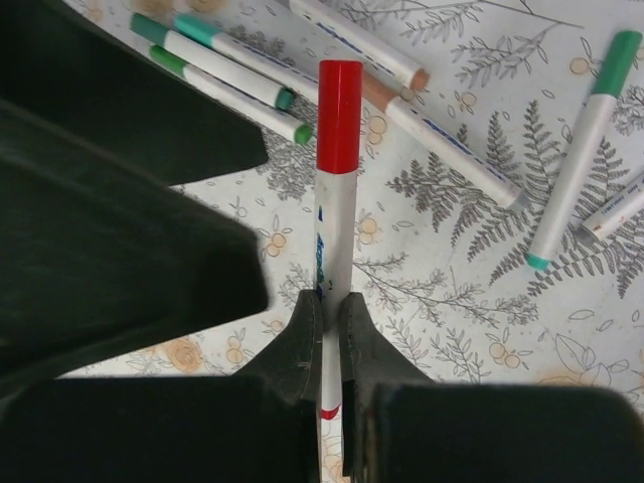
- quick q: the pen at x=333, y=236 under 20 centimetres from the cam? Yes or no?
- yes
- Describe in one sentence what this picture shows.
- Dark gripper jaws hold a white marker with a red cap above a pale surface printed with leaves and berries, where more white markers with green, teal, brown and grey ends are lying.
- Estimate how far from the lens the spot at x=237, y=150 is. Use a full sentence.
- From where the picture was taken, the spot at x=237, y=150 is about 14.6 centimetres away.
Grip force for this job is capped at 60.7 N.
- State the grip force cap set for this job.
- 60.7 N
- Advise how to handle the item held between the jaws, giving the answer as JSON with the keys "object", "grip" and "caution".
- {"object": "red-capped white marker", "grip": "hold it by the white barrel with light, even pressure", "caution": "avoid pulling on the cap so it stays closed, and don't let the marker twist in the jaws"}
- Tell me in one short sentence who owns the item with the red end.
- I can't tell who owns it from the photo.
